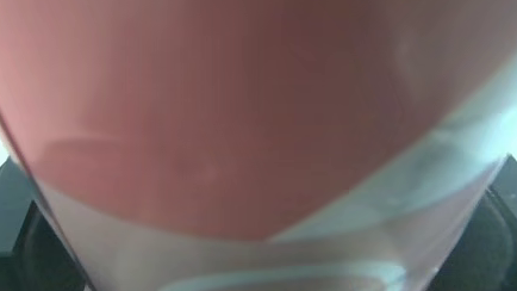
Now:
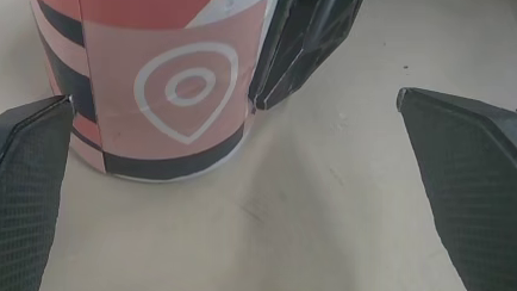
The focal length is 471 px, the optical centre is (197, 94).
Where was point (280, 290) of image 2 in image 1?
out of view
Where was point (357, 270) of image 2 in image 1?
out of view
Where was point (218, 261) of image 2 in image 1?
out of view
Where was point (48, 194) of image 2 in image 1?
on the gripper
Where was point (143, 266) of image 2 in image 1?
out of view
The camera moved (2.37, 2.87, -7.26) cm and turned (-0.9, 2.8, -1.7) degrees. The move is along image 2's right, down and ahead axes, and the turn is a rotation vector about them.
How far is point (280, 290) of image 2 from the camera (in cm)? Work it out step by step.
Same point in image 1: out of view, so can't triangulate
Depth by eye ~ 11.9 cm
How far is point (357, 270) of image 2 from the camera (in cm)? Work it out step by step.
Same point in image 1: out of view, so can't triangulate
Depth by eye ~ 12.3 cm
